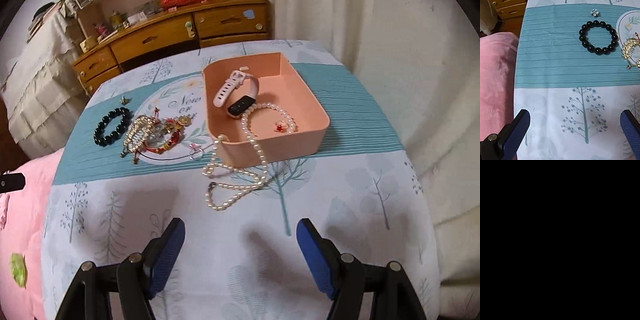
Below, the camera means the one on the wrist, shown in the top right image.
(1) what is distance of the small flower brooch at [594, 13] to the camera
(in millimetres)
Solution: 276
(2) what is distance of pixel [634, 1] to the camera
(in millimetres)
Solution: 291
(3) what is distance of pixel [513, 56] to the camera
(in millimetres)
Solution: 515
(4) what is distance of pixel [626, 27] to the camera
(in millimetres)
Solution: 267
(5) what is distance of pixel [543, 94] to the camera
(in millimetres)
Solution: 248
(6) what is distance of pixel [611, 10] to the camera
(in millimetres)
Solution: 286
